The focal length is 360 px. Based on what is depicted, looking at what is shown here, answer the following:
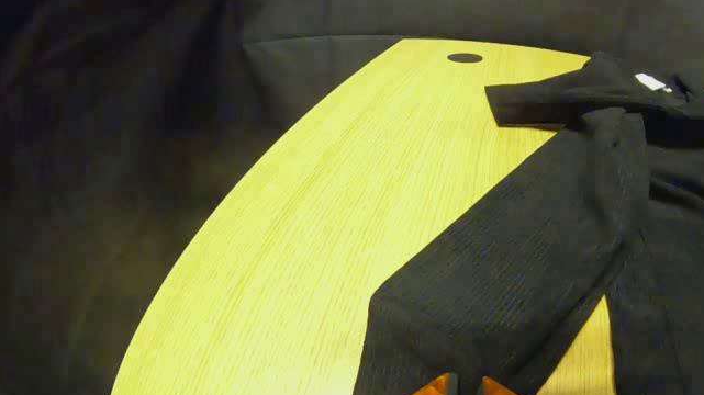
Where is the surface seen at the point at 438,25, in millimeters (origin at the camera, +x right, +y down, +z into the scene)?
(139, -400, 616)

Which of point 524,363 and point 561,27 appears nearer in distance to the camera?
point 524,363

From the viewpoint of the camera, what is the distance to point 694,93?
27.4cm

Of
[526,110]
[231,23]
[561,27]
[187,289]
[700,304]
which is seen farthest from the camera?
[231,23]

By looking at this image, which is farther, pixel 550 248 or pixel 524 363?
pixel 550 248

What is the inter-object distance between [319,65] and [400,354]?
74.8 cm

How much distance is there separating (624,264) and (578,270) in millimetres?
31

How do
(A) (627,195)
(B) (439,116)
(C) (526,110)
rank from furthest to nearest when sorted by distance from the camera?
1. (B) (439,116)
2. (C) (526,110)
3. (A) (627,195)

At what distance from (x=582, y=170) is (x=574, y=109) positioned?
82 mm

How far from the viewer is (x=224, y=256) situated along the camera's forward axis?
195mm

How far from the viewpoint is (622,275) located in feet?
0.417

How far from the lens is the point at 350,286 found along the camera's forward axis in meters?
0.161

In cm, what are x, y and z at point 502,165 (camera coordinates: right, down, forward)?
(10.0, -2.7, 21.9)

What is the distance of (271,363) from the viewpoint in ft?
0.447

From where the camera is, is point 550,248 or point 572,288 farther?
point 550,248

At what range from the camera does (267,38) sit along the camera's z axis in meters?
0.744

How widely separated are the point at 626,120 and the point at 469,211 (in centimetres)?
15.9

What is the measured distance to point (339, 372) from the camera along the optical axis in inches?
5.00

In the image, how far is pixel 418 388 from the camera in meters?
0.114

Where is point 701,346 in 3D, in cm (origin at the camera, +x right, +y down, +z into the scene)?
(14.7, 7.3, 8.0)

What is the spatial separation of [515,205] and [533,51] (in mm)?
437

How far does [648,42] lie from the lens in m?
0.425

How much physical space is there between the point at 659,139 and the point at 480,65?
0.257m
